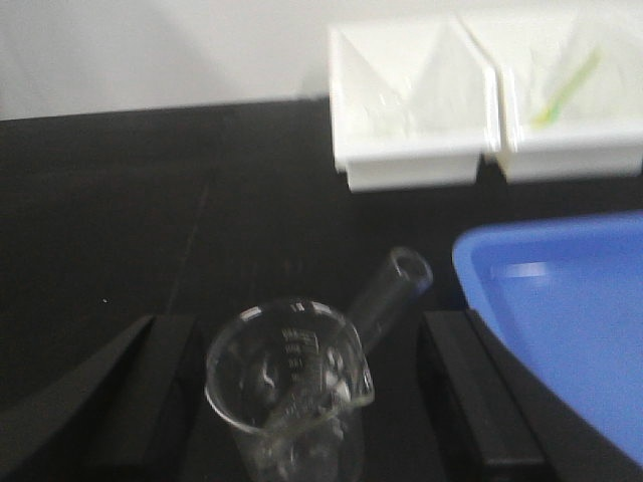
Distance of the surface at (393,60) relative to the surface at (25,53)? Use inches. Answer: About 20.2 inches.
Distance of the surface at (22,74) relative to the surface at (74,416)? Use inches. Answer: About 31.0 inches.
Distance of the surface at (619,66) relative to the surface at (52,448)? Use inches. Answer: About 22.6 inches.
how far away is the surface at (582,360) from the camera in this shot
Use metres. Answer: About 0.328 metres.
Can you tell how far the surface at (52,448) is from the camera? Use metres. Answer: About 0.065 metres.
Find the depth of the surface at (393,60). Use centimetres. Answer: About 62.3 centimetres.
